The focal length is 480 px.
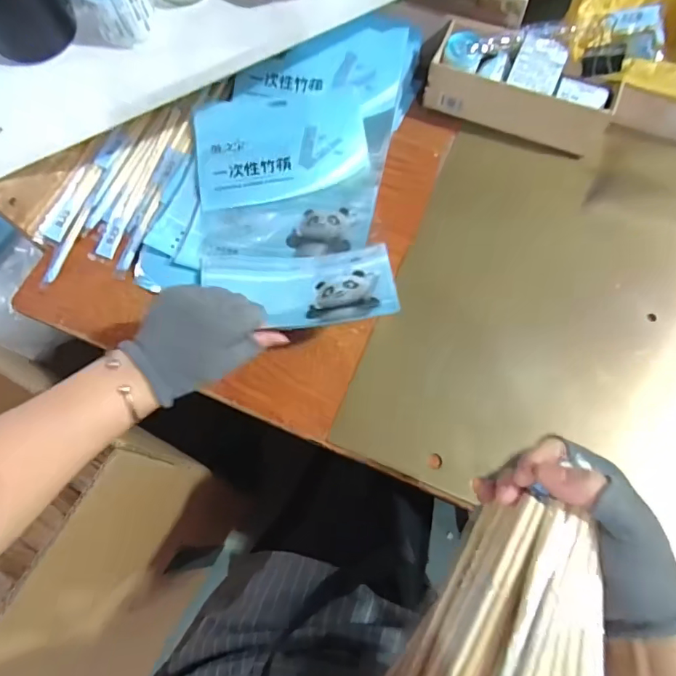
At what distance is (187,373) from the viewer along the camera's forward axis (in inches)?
15.33

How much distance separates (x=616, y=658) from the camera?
286mm

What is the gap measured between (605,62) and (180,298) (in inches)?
20.42

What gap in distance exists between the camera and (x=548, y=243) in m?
0.553

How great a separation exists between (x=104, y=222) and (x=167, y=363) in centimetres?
25.8

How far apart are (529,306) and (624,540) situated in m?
0.329

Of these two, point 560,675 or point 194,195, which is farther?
point 194,195

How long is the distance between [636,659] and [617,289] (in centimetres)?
35.2

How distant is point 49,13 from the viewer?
46.4 centimetres

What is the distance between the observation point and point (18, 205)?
0.495 metres

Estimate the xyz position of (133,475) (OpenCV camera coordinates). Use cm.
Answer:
(-23.7, 15.8, 55.3)

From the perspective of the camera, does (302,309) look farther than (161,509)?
No

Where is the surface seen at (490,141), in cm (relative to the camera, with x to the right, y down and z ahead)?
(18.3, -23.7, 57.6)

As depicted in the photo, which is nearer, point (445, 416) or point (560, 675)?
point (560, 675)

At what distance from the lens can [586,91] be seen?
1.746 feet

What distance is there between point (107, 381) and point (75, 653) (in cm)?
34.0

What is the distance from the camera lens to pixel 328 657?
1.245ft

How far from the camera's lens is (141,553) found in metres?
0.563

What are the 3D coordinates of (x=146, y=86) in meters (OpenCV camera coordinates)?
(-0.195, -0.257, 0.489)

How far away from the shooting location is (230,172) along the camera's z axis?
545 mm

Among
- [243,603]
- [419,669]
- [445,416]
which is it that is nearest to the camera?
[419,669]

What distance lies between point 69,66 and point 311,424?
0.443 metres

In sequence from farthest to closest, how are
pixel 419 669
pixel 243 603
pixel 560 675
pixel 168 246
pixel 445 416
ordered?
1. pixel 445 416
2. pixel 168 246
3. pixel 243 603
4. pixel 419 669
5. pixel 560 675
